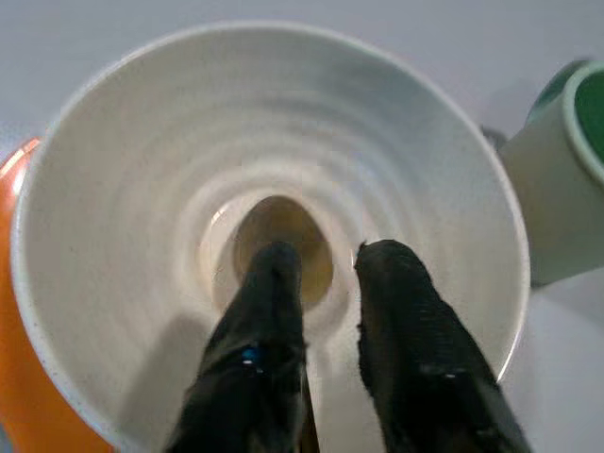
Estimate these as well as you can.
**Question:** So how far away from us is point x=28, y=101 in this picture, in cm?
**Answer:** 19 cm

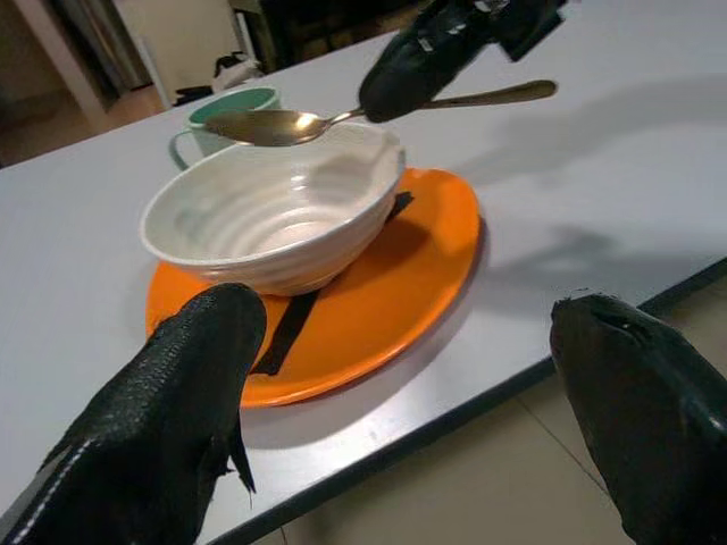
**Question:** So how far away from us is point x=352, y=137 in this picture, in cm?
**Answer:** 30 cm

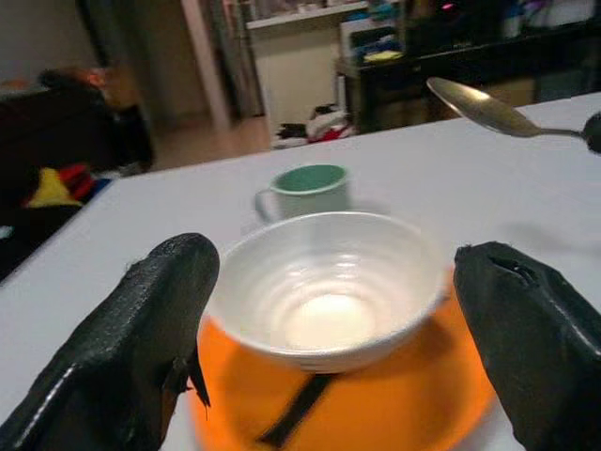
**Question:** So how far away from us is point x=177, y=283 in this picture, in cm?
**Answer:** 8 cm

